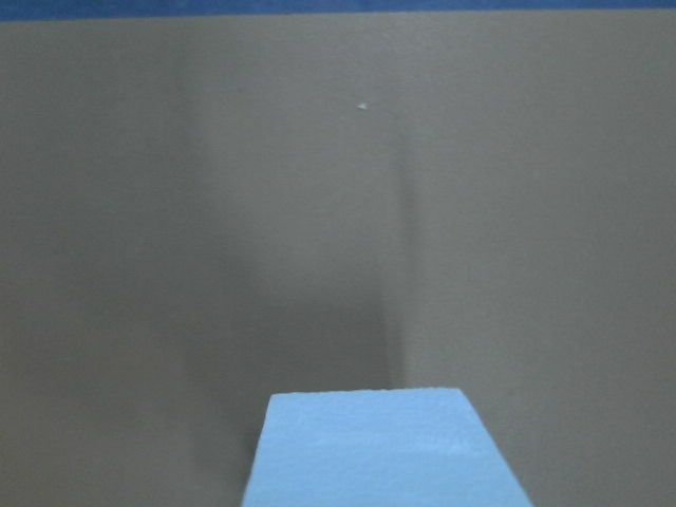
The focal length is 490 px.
<question>What's the depth to the spot at pixel (55,268), in millimeters?</question>
<answer>approximately 191 mm</answer>
<question>Checking: how far is the spot at pixel (70,35) from my camera right now, in millimeters?</question>
<answer>approximately 192 mm</answer>
<question>distance from the spot at pixel (463,60) to the spot at pixel (601,120), in millimeters?</question>
<answer>approximately 64 mm</answer>
<question>If I'm looking through this camera, how far away is the spot at pixel (662,442), in millimeters?</question>
<answer>approximately 209 mm</answer>
<question>Give me the range from the camera to the spot at pixel (463,60). Report lengths in millimeters.</question>
<answer>approximately 203 mm</answer>
<question>Depth estimate for the spot at pixel (71,113), please. Report lengths in millimeters.</question>
<answer>approximately 191 mm</answer>
<question>From where this photo was taken, how far away is the spot at pixel (601,120), in millimeters?</question>
<answer>approximately 207 mm</answer>
<question>How far into the scene is the spot at pixel (573,138), counting from the camera, in millimeters?</question>
<answer>approximately 207 mm</answer>
